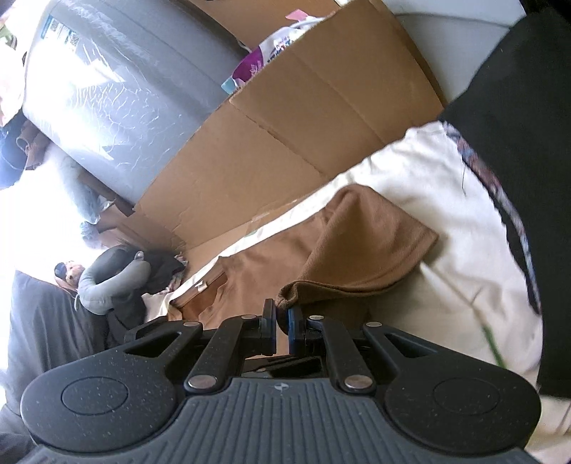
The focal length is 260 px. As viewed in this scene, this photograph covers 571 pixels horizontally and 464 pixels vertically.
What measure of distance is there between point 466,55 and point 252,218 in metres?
0.512

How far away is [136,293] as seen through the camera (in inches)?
24.07

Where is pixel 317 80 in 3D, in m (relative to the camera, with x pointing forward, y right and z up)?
(0.278, 0.042, 0.194)

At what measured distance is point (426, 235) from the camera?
0.203 m

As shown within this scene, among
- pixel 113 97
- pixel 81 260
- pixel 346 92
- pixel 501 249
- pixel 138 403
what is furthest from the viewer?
pixel 81 260

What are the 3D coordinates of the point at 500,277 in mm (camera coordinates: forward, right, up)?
(157, 174, -30)

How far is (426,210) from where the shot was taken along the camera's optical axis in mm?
243

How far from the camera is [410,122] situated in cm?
30.0

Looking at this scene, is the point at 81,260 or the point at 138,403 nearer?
the point at 138,403

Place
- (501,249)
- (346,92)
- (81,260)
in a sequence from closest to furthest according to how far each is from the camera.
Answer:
(501,249) → (346,92) → (81,260)

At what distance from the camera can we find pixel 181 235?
745 mm

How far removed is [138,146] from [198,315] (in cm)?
40.8

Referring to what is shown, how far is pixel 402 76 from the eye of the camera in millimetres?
247

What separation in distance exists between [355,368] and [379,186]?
285mm

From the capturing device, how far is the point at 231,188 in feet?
1.708

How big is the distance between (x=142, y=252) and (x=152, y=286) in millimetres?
188

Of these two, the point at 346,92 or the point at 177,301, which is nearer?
the point at 346,92

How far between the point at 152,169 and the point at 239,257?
0.342m

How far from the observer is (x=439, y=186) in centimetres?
24.0

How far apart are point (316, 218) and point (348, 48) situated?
0.234m

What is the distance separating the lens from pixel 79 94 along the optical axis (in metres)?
0.408

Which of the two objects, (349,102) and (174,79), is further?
(174,79)

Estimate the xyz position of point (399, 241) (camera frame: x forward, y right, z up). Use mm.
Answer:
(198, 93, -1)
